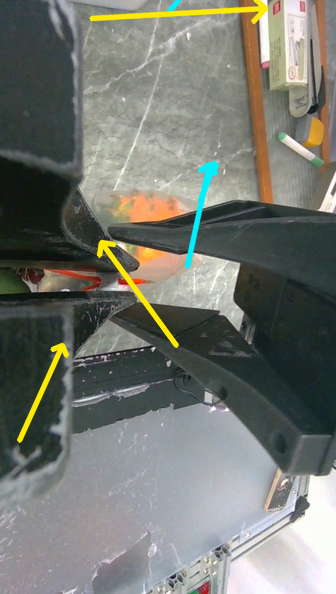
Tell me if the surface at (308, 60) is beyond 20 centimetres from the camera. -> Yes.
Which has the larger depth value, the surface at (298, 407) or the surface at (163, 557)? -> surface at (163, 557)
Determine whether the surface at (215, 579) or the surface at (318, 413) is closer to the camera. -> surface at (318, 413)
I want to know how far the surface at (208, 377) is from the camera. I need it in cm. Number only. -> 13.8
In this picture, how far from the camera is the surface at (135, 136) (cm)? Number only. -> 40.9
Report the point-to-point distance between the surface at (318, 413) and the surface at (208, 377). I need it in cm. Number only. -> 4.6
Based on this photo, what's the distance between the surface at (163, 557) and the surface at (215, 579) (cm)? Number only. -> 18.9
